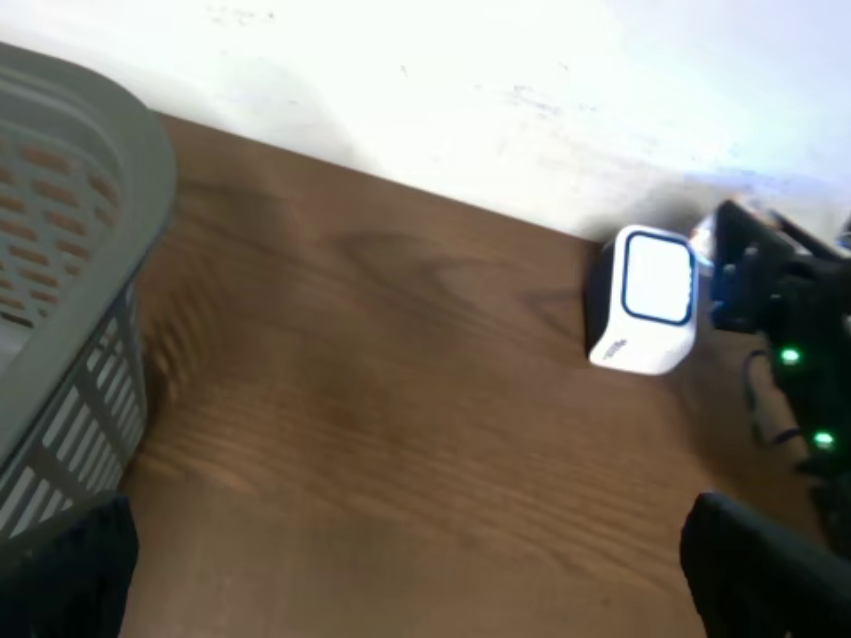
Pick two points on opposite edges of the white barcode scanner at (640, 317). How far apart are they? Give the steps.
True size ≈ 14.0 cm
Edges: (638, 373), (644, 227)
Size in the image = √((644 - 638)² + (373 - 227)²) = 146 px
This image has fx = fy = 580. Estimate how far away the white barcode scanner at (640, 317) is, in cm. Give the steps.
Distance = focal length · true size / size in the image = 580 · 14.0 / 146 = 55.6 cm
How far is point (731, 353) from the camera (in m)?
0.61
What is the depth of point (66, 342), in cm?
22.1
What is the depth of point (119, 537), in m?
0.10
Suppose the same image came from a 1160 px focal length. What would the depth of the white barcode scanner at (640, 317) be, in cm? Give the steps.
Distance = focal length · true size / size in the image = 1160 · 14.0 / 146 = 111.2 cm
